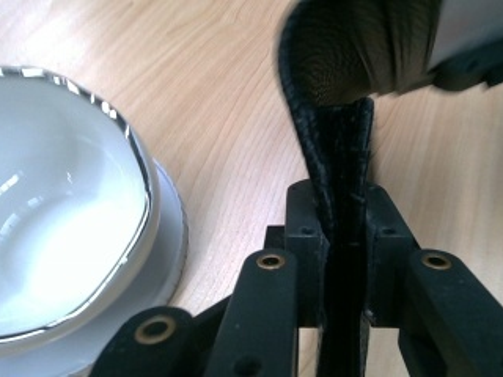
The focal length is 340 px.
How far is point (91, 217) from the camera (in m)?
0.222
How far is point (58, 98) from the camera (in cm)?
17.7
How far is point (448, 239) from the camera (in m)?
0.262
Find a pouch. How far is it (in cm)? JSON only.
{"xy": [343, 132], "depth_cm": 8.9}
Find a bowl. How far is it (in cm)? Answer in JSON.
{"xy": [46, 206], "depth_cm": 22.0}
